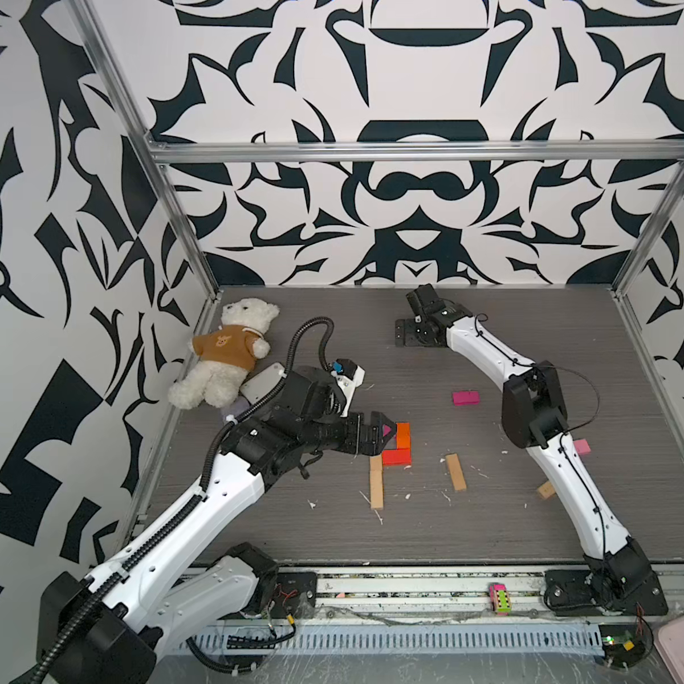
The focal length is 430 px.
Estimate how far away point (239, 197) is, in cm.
104.8
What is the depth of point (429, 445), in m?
0.935
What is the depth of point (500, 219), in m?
1.109
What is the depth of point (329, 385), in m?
0.602
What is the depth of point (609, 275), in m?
1.257
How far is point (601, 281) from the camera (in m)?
1.287
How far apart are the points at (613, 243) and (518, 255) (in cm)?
25.1
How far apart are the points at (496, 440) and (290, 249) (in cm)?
72.4
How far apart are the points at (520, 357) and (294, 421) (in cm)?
38.6
